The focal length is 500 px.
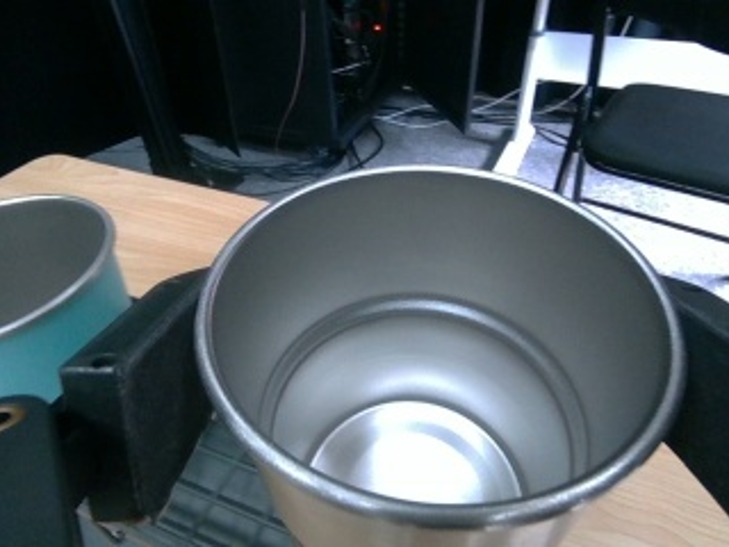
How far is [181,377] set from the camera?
0.075 metres

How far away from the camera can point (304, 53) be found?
4.890 feet

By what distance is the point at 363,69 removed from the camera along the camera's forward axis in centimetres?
188.4

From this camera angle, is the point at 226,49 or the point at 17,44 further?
the point at 226,49

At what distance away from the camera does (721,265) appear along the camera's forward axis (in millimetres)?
1263

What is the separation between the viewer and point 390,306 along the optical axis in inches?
4.91

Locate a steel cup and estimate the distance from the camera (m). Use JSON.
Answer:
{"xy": [436, 377], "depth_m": 0.132}

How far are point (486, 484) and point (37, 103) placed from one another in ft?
4.927

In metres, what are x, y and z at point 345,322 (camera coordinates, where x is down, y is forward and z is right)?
(0.012, 0.122, -0.005)

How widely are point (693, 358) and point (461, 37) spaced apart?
161.3 centimetres

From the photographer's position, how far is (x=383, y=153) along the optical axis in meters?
1.807

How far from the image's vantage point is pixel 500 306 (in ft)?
0.383

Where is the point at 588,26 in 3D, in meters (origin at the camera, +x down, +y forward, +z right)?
(-0.824, 1.628, 0.748)

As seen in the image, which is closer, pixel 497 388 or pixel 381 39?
pixel 497 388

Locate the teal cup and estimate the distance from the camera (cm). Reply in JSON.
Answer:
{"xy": [3, 301], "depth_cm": 22.0}

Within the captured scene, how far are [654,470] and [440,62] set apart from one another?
1623 mm

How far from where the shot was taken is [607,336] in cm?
9.2

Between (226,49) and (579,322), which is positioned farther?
(226,49)

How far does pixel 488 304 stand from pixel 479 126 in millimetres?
1949
